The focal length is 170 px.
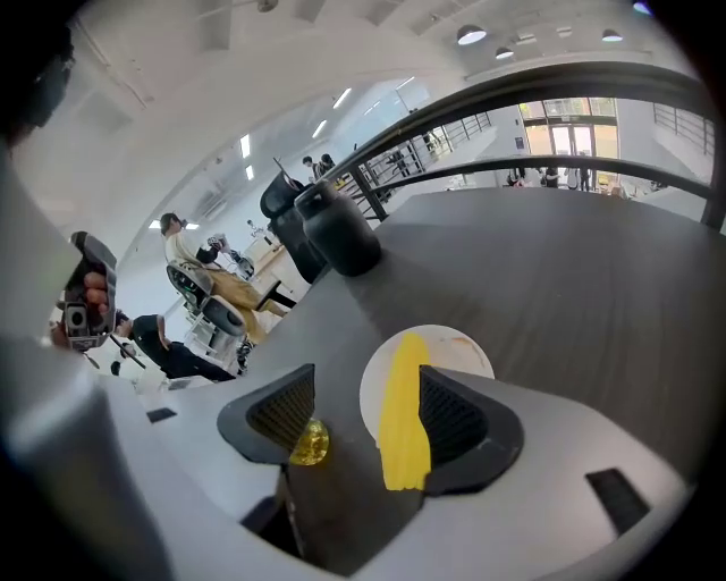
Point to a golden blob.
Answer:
(309, 441)

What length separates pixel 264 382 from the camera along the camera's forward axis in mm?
62

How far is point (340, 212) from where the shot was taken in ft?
1.074

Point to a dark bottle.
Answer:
[338, 242]

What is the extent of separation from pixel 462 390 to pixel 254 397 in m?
0.081

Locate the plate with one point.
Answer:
(454, 344)

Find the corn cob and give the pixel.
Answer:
(403, 414)

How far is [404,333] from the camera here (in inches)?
9.06

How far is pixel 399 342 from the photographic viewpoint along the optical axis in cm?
22.5

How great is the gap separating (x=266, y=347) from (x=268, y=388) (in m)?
0.472

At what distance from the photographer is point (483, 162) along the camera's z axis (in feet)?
1.264

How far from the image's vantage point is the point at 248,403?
0.155 feet

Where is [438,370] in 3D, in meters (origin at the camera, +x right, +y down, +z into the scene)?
(0.038, 0.043, 0.080)

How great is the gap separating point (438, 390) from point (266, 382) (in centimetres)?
7.7

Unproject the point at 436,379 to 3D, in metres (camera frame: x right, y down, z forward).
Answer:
(0.034, 0.044, 0.072)

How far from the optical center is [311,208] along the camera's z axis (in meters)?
0.317

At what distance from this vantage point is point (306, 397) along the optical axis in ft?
0.263
